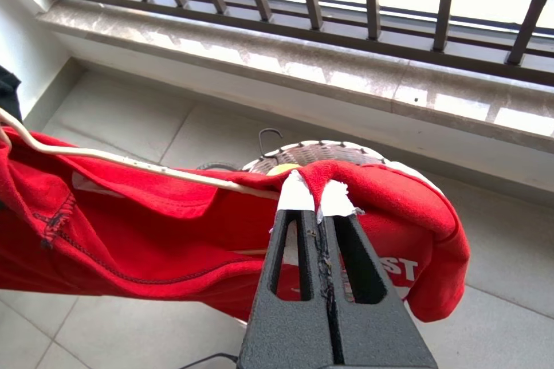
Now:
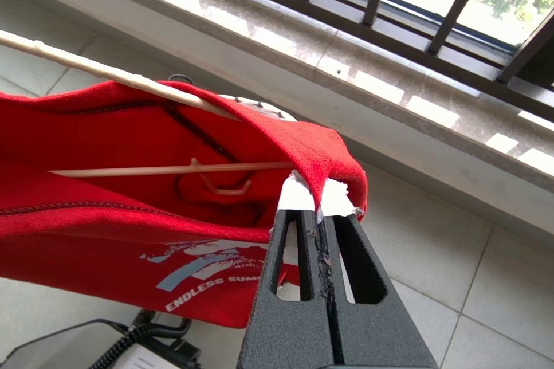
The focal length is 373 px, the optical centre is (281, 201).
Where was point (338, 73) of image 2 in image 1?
[415, 100]
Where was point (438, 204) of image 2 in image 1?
[551, 216]
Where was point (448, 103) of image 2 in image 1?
[542, 110]
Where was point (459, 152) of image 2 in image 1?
out of view
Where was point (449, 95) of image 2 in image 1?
[541, 102]
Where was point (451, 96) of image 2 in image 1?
[544, 102]
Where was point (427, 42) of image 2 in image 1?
[506, 53]
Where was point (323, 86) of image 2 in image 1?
[402, 115]
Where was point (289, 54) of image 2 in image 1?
[364, 92]
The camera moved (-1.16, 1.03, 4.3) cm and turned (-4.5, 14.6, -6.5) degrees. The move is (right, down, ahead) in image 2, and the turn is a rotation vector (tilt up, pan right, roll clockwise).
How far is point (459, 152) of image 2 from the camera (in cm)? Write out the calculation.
Same point in image 1: out of view, so can't triangulate
Depth ≈ 74.0 cm
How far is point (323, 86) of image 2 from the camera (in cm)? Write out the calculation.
Same point in image 1: (402, 115)
Lens distortion: small
With the camera's turn undone = (402, 115) rotated by (4.5, -14.6, 6.5) degrees = (315, 97)
Disparity in y = 97 − 86 = 11 px
Pixels from centre = 97 − 201 = -104 px
Depth = (focal length × move down − pixels from centre × move ahead) ÷ disparity = (373 × 1.03 − (-104) × 4.3) ÷ 11 = (384.19 − (-447.2)) ÷ 11 = 831.39 ÷ 11 = 75.6 cm
